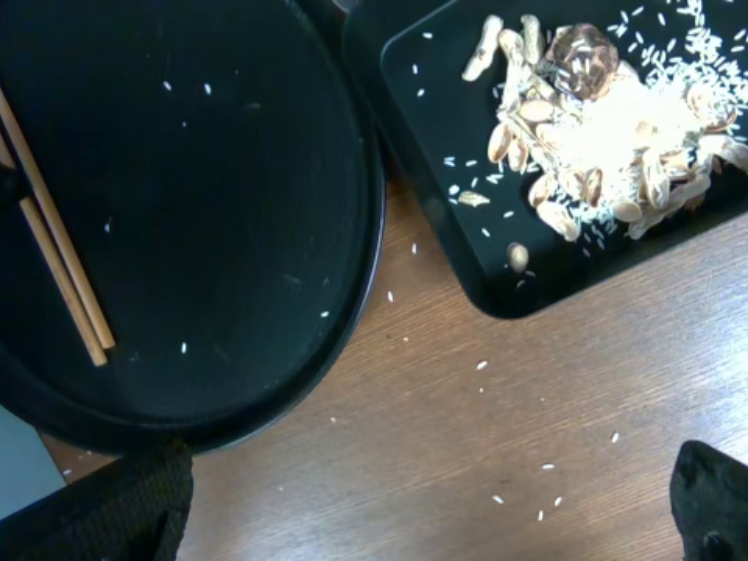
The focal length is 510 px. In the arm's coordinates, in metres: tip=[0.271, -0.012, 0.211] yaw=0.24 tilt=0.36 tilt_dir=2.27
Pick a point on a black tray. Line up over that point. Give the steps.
Black tray: pixel (404, 33)
Spot straight below the gripper: (486, 307)
Error right in the image ≈ -0.052 m
Error up in the image ≈ 0.156 m
Image right, in the arm's axes = (cos(yaw), sin(yaw)) = (cos(0.24), sin(0.24)) = (0.971, 0.238)
Image up, in the arm's axes = (-sin(yaw), cos(yaw)) = (-0.238, 0.971)
Move = error right × image right + error up × image up = -0.052 × (0.971, 0.238) + 0.156 × (-0.238, 0.971) = (-0.088, 0.139) m
Target = tip + move = (0.271, -0.012) + (-0.088, 0.139) = (0.183, 0.127) m
Distance to move = √((-0.088)² + 0.139²) = 0.165 m
Already lined up (within 0.02 m)? 0.165 ≥ 0.02, so no
